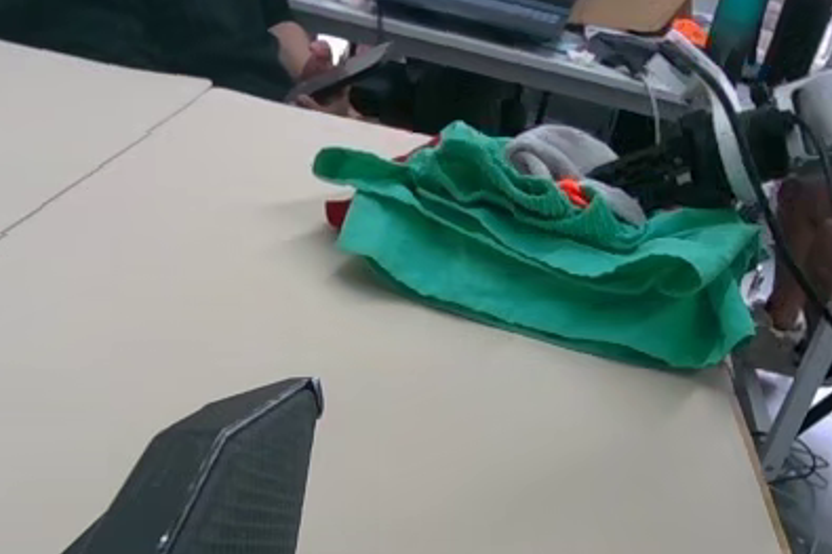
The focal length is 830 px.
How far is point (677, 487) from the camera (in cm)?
34.3
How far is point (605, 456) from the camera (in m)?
0.349
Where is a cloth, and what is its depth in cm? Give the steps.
Pixel: (479, 239)
Edges: (316, 173), (745, 311)
Span in pixels = √((745 − 316)² + (311 − 173)²) = 451 px
Real span ≈ 25.7 cm
Distance from the camera = focal length × real span / span in pixels = 830 × 25.7 / 451 = 47.3 cm
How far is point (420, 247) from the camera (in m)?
0.443
